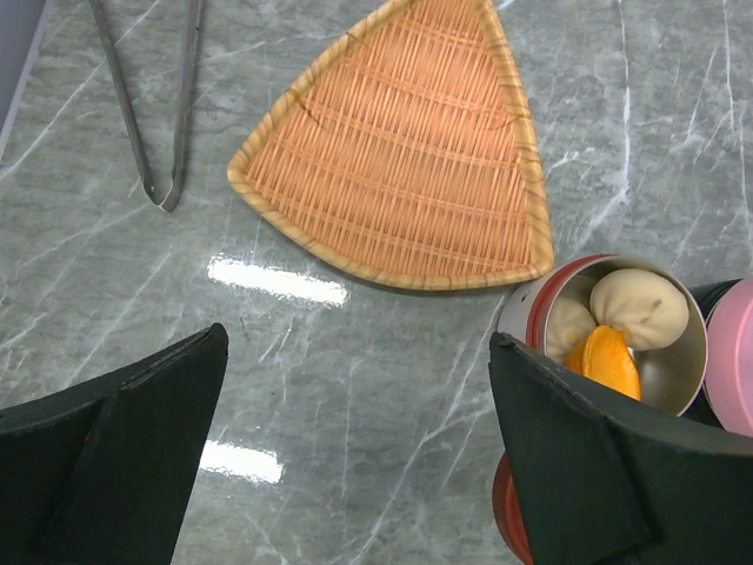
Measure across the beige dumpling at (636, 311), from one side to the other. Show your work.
Physical size ≈ 4.1 cm
Edges: (622, 331), (662, 278)
Size in pixels = √((662 - 622)² + (331 - 278)²) = 66 px
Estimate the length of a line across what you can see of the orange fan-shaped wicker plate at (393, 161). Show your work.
Physical size ≈ 21.7 cm
Edges: (229, 171), (533, 130)
Size in pixels = √((533 - 229)² + (171 - 130)²) = 307 px
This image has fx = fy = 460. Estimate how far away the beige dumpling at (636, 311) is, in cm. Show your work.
Distance from the camera = focal length × physical size / size in pixels = 460 × 4.1 / 66 = 28.6 cm
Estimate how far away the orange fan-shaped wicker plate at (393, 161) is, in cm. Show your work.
Distance from the camera = focal length × physical size / size in pixels = 460 × 21.7 / 307 = 32.5 cm
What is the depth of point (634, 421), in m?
0.079
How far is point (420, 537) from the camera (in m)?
0.329
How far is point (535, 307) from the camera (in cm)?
29.0
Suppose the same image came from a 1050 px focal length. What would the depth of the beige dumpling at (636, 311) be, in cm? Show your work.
Distance from the camera = focal length × physical size / size in pixels = 1050 × 4.1 / 66 = 65.2 cm
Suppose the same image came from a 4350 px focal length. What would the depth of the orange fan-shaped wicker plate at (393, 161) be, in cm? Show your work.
Distance from the camera = focal length × physical size / size in pixels = 4350 × 21.7 / 307 = 307.5 cm
